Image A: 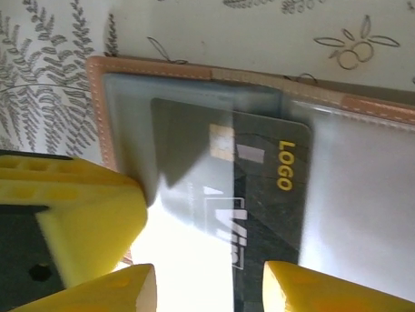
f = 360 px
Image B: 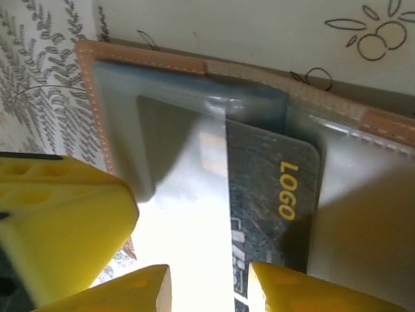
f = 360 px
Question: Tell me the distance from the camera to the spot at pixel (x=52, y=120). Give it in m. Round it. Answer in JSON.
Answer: {"answer_m": 0.19}

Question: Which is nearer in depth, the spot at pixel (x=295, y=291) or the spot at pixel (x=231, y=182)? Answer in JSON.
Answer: {"answer": "spot at pixel (x=295, y=291)"}

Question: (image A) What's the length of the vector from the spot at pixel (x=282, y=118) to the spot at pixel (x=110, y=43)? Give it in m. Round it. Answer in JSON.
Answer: {"answer_m": 0.08}

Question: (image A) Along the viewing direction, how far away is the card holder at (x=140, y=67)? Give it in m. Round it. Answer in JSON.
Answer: {"answer_m": 0.13}

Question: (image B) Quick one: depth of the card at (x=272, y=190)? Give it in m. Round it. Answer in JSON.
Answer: {"answer_m": 0.09}

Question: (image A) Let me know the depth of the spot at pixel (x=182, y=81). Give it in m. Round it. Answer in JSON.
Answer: {"answer_m": 0.12}

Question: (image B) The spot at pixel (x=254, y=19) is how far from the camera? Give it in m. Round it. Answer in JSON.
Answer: {"answer_m": 0.08}

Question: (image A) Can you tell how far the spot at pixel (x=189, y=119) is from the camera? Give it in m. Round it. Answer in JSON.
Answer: {"answer_m": 0.12}

